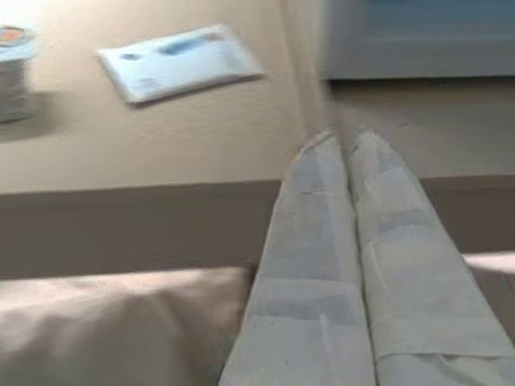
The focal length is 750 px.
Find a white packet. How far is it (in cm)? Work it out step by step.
Position in the image: (192, 61)
Edge pixels: (111, 78), (247, 49)
Apparent size = √((247 − 111)² + (78 − 49)²) = 139 px
Real size ≈ 12.9 cm
Distance = focal length × real size / apparent size = 750 × 12.9 / 139 = 69.6 cm
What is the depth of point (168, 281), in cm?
84.9
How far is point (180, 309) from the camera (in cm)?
85.6
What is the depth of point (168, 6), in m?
0.769
